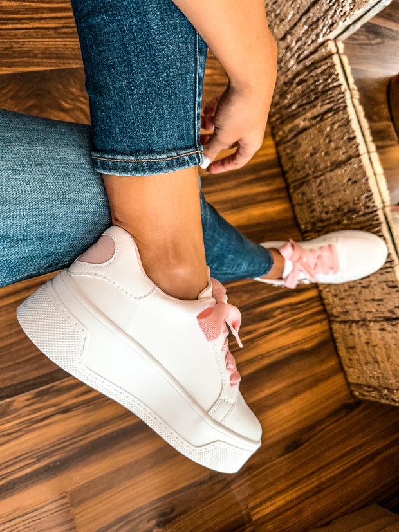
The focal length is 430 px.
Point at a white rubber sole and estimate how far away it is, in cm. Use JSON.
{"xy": [121, 382], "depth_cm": 41.2}
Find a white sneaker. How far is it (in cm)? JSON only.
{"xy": [148, 350], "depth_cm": 40.2}
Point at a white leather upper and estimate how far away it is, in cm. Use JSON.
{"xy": [165, 330], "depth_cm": 39.7}
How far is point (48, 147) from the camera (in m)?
0.342
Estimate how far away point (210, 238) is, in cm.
50.7
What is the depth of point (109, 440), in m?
0.612
